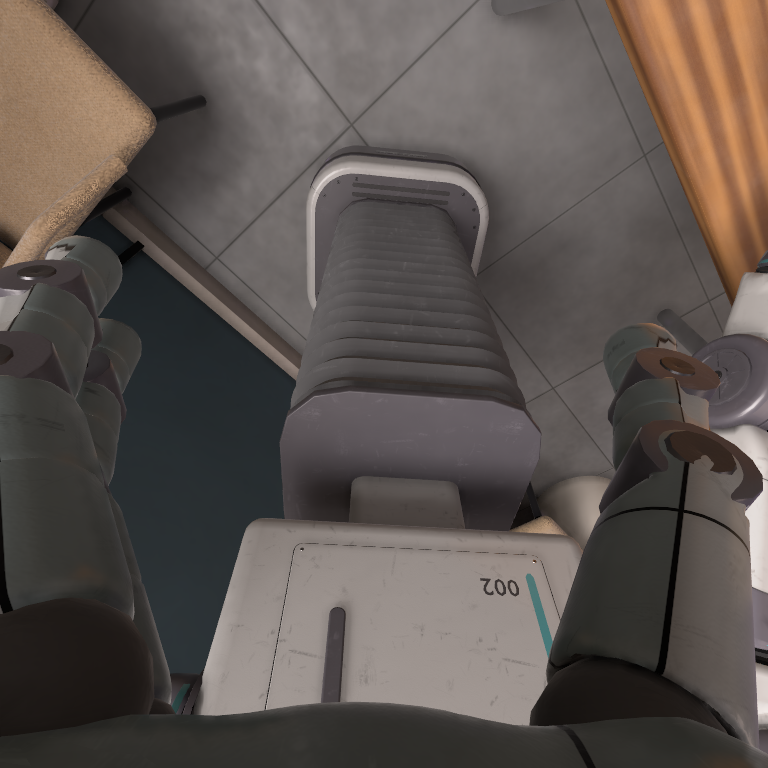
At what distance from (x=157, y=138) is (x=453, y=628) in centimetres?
145.2

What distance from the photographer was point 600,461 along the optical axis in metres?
2.067

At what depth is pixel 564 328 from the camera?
5.416 feet

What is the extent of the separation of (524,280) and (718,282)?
66.3 cm

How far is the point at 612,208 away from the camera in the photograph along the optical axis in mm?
1397

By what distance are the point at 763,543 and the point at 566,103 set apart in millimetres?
1245

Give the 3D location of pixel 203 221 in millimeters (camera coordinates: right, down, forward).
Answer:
(-566, -509, 1419)

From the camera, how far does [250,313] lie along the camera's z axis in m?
1.589

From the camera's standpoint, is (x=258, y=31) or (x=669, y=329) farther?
(x=669, y=329)

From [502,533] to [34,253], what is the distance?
893 millimetres

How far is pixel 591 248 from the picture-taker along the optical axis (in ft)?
4.832

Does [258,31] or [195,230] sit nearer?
[258,31]

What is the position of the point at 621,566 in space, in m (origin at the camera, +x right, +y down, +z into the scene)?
(0.032, 0.025, 0.062)

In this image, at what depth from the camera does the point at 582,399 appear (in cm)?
184.9

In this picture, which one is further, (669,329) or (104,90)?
(669,329)

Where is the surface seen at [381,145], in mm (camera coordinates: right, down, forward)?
(-7, -681, 1292)

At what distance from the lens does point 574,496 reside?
2.045 metres

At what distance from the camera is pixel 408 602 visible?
39.4 cm

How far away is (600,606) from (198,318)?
1.512 meters

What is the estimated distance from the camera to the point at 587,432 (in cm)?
195.9

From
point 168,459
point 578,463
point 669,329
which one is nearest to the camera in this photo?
point 168,459

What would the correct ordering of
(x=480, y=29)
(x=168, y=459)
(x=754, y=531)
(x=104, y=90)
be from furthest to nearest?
1. (x=480, y=29)
2. (x=168, y=459)
3. (x=104, y=90)
4. (x=754, y=531)

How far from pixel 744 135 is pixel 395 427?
59.1 cm
